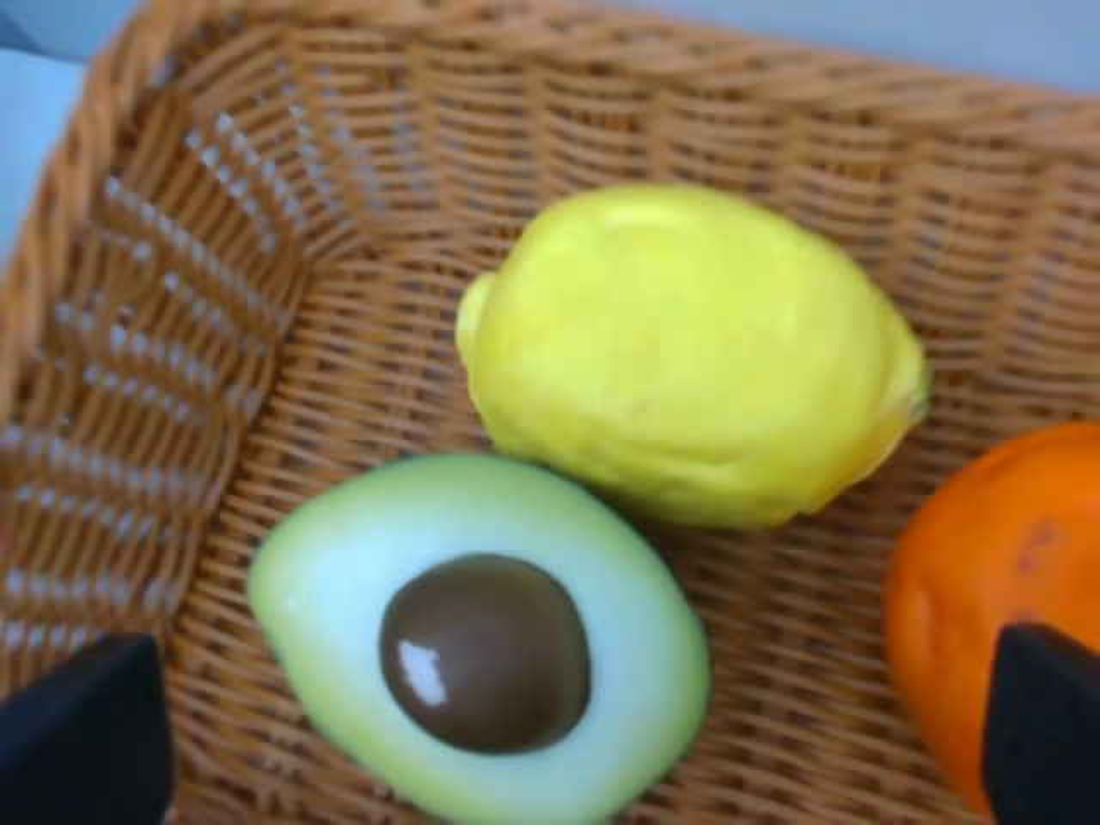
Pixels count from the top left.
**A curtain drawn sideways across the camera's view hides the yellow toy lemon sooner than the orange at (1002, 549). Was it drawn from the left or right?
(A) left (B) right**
A

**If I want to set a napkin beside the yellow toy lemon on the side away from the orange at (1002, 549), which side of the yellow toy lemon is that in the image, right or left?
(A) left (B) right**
A

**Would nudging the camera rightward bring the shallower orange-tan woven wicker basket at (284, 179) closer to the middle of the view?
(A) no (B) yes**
A

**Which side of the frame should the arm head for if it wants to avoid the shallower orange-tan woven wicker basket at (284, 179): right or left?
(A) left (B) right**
B

